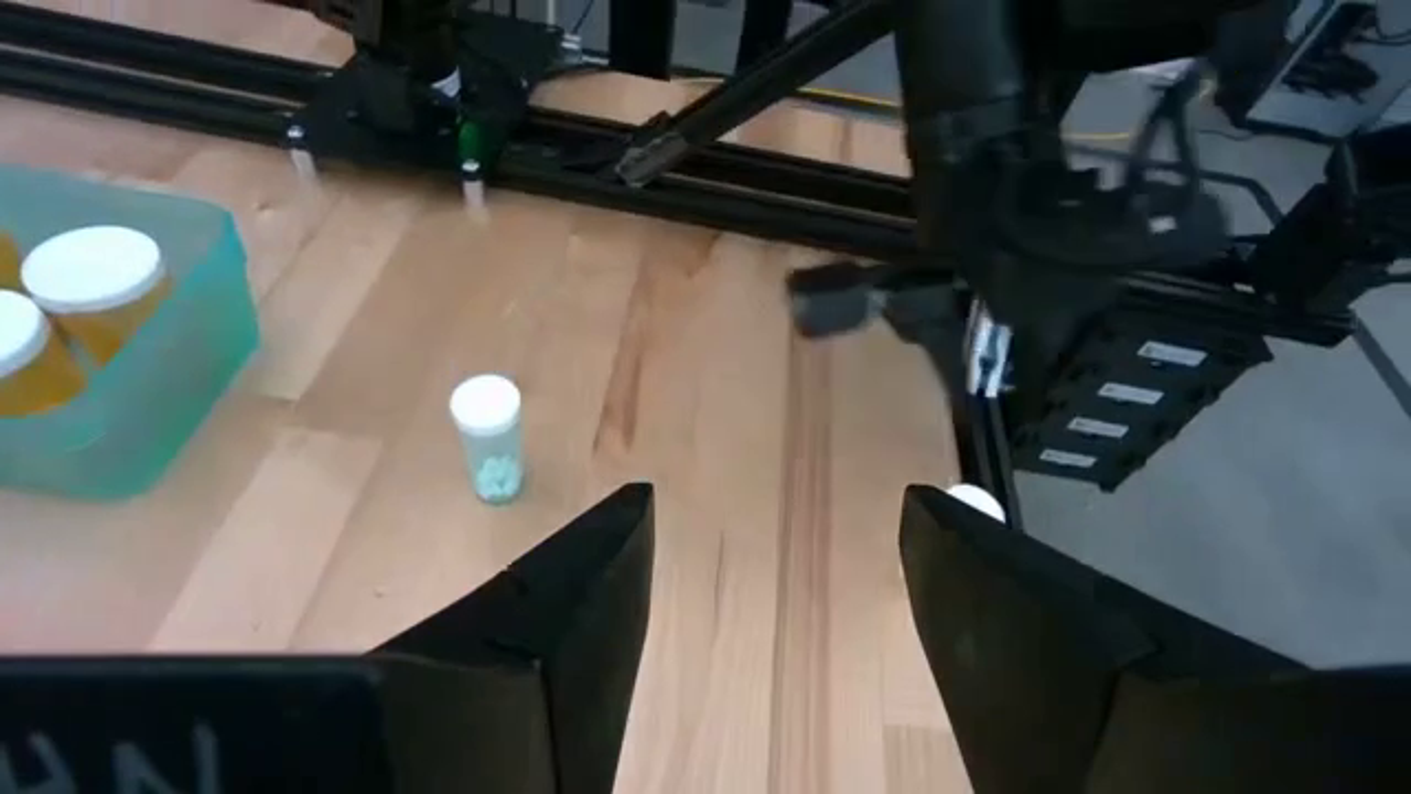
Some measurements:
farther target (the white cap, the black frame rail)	black frame rail
